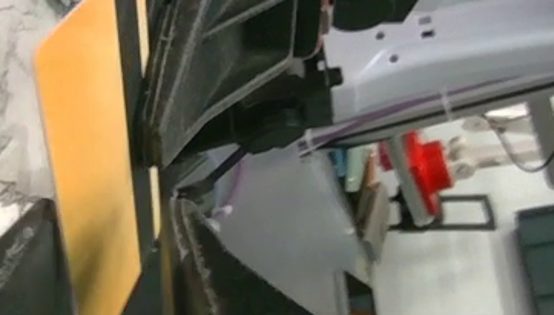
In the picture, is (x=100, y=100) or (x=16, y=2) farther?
(x=16, y=2)

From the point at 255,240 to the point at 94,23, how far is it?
1.777 ft

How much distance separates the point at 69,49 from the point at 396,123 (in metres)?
0.684

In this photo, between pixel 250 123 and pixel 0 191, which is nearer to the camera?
pixel 0 191

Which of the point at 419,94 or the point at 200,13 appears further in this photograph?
the point at 419,94

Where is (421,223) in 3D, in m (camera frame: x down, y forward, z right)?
(0.142, 1.546, 0.304)

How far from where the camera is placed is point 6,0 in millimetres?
389

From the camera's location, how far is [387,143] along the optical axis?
1474 mm

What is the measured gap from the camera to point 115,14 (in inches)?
5.53

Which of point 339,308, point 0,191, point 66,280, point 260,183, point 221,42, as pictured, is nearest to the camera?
point 66,280

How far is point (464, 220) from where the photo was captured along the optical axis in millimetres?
2892

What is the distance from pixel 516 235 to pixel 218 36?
9.345 feet

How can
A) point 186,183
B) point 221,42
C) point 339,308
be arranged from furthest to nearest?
point 339,308 > point 186,183 > point 221,42

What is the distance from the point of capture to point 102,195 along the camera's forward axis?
14.3 centimetres

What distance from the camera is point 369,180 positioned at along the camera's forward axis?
1056 millimetres

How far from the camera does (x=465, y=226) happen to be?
2.893 meters

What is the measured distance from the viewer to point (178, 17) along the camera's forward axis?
0.166 m

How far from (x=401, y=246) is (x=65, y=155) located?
2.914 meters

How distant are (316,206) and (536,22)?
0.463 metres

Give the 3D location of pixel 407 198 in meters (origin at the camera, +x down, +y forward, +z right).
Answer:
(0.087, 1.514, 0.270)

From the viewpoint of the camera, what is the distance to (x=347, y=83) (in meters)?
0.458

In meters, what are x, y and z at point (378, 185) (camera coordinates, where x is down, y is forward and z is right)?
(0.041, 1.069, 0.148)
